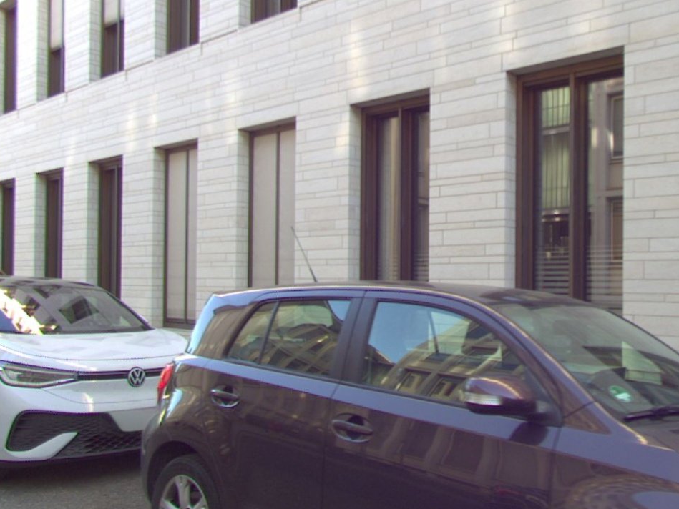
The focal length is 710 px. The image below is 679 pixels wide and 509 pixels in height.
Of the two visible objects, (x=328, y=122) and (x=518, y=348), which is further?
(x=328, y=122)

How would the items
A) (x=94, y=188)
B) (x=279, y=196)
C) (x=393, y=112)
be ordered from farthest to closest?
(x=94, y=188), (x=279, y=196), (x=393, y=112)

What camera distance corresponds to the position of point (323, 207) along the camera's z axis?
31.0 ft

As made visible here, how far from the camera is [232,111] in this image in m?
11.0

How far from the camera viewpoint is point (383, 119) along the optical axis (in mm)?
9515

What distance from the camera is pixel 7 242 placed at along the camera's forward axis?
1806 centimetres

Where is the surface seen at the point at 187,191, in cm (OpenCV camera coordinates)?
(-247, -102, 1231)

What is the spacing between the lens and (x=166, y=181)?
41.6 feet

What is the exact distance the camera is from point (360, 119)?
9.29m

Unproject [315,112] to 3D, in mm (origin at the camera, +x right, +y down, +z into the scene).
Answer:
(-290, -1838, 9674)

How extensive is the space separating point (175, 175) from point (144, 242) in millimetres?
1273

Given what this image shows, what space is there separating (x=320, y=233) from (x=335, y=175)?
78 centimetres

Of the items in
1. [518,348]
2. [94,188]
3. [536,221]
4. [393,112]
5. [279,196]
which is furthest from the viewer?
[94,188]

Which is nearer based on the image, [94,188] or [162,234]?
[162,234]

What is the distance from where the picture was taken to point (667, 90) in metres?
6.16

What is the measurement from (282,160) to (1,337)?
17.2 ft

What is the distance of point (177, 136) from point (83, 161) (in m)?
3.34

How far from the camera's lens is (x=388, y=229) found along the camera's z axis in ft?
31.2

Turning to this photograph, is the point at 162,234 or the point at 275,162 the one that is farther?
the point at 162,234

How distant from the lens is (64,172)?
49.5 ft

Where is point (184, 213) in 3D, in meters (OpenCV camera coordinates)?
(-2.54, -0.66, 12.39)

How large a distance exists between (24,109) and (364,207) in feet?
34.7

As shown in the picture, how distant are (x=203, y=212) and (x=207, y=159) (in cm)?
80
